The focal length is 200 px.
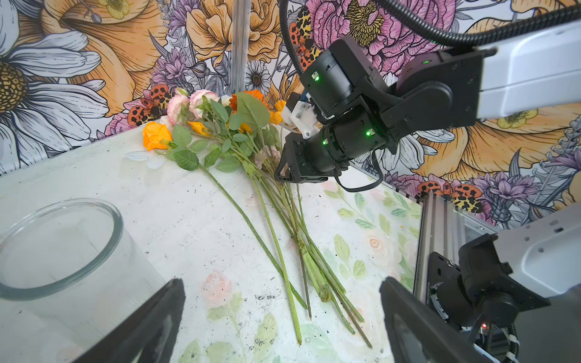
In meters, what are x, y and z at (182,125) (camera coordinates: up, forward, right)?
(0.119, 0.516, -0.256)

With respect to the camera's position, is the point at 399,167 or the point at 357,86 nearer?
the point at 357,86

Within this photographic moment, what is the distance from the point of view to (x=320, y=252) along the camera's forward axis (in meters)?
0.389

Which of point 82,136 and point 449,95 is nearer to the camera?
point 449,95

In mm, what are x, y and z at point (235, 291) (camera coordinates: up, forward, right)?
(-167, 315, -75)

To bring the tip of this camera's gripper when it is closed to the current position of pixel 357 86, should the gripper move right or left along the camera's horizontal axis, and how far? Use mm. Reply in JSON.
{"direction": "right", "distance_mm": 74}

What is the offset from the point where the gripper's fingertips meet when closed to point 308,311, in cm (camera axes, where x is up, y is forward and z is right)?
(-14.6, 22.1, 3.7)

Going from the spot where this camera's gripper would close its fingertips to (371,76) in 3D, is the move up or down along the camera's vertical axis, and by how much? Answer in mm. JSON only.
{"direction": "up", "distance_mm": 144}

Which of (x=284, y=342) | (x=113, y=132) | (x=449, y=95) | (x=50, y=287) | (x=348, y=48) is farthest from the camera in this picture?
(x=113, y=132)

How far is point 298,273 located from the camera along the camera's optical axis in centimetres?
35.3

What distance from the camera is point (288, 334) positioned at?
11.46 inches

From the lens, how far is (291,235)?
15.72 inches

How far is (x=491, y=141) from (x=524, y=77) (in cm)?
42.1

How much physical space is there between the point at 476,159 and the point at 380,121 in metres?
0.462

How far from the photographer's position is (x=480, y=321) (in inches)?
11.63

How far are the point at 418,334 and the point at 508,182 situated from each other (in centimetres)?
63.8

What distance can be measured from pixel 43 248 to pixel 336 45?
0.284m

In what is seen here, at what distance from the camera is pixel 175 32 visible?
52.3 centimetres

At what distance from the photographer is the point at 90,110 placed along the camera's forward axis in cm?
45.2

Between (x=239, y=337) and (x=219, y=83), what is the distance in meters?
0.704

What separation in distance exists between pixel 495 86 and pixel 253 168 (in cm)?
37.2

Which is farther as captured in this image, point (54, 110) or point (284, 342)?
point (54, 110)

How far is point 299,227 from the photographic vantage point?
15.95 inches

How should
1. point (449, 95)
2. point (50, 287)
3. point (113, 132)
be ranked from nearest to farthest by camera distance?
point (50, 287), point (449, 95), point (113, 132)

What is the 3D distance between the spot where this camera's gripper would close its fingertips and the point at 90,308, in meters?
0.151

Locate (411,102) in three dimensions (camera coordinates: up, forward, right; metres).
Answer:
(0.063, 0.186, 0.116)

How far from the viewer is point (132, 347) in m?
0.064
